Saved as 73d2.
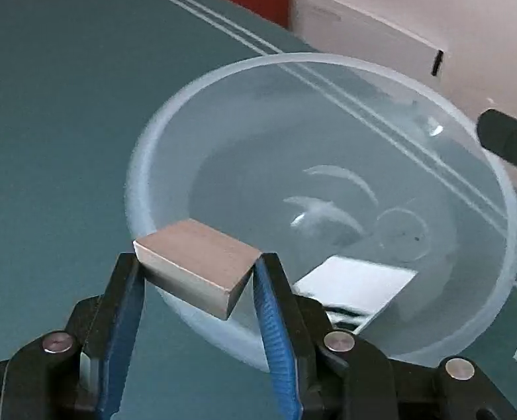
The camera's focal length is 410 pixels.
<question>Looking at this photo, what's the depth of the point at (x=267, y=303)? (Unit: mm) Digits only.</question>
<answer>99</answer>
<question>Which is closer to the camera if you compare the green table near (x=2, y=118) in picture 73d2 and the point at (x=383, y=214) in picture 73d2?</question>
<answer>point at (x=383, y=214) in picture 73d2</answer>
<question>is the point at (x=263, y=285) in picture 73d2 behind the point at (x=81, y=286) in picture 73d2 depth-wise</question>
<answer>No.</answer>
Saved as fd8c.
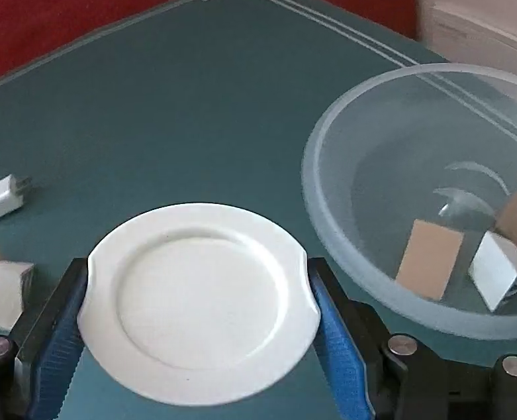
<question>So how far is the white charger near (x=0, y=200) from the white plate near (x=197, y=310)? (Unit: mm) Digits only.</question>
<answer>283</answer>
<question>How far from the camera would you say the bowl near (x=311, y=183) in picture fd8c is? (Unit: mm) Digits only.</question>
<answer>225</answer>
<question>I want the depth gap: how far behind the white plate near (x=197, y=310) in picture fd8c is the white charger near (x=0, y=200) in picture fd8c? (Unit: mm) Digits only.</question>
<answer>195</answer>
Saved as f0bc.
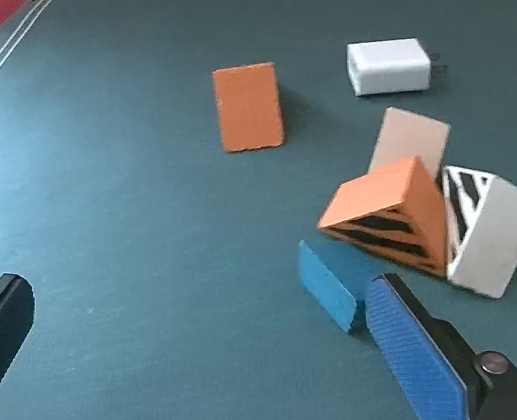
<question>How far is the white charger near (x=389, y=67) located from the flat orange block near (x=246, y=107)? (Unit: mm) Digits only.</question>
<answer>102</answer>
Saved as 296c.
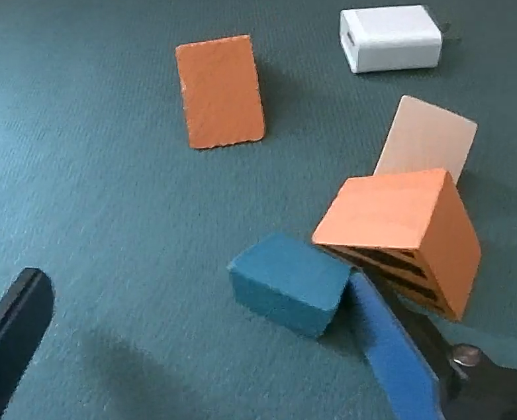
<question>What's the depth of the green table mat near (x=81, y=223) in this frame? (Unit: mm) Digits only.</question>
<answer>171</answer>
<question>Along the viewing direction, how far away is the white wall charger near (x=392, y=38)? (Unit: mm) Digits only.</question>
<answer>192</answer>
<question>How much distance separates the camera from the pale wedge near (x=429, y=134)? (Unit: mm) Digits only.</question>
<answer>139</answer>
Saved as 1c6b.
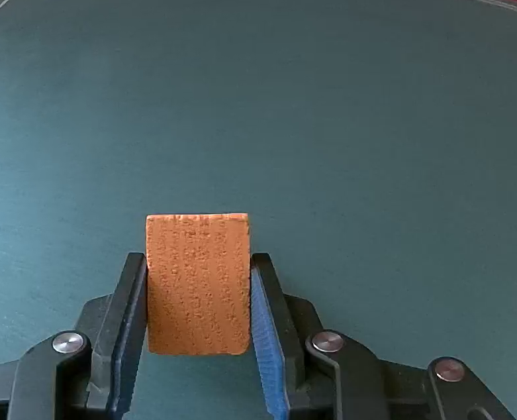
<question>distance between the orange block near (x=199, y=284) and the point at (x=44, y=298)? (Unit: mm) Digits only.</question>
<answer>74</answer>
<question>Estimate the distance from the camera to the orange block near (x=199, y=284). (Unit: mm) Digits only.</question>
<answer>109</answer>
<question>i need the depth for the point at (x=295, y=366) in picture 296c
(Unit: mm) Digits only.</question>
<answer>140</answer>
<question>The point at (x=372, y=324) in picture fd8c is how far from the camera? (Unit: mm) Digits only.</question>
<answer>90</answer>
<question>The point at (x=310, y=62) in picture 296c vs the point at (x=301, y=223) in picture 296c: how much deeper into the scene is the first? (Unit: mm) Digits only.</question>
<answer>53</answer>
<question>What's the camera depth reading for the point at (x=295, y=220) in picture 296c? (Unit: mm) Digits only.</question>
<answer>170</answer>
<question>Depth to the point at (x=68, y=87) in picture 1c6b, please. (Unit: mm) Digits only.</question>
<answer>218</answer>
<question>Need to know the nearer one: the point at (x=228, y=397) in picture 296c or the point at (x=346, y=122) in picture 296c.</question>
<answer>point at (x=228, y=397) in picture 296c</answer>
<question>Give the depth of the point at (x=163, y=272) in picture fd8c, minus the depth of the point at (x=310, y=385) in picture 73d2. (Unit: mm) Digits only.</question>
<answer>39</answer>
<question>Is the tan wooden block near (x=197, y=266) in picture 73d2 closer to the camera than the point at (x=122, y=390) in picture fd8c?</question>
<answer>Yes.</answer>
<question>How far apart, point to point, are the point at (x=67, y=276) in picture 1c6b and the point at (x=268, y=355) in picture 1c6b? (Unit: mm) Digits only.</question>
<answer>97</answer>
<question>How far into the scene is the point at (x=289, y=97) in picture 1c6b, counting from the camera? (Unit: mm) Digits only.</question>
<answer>227</answer>
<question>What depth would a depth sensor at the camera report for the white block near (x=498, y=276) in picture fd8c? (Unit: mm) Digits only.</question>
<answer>185</answer>
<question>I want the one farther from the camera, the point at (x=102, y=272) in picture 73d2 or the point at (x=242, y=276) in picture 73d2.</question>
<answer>point at (x=102, y=272) in picture 73d2</answer>
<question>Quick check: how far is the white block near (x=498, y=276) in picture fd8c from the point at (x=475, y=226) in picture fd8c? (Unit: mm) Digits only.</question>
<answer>44</answer>
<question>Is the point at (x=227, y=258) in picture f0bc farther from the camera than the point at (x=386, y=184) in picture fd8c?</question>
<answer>No.</answer>
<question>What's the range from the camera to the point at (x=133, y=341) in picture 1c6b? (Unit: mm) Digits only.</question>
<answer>85</answer>
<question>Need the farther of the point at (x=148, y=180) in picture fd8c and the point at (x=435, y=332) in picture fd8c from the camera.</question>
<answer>point at (x=148, y=180) in picture fd8c</answer>
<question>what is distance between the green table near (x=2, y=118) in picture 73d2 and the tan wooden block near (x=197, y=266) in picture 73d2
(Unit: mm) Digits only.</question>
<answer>241</answer>
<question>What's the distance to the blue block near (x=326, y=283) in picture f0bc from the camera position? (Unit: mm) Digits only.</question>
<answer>173</answer>
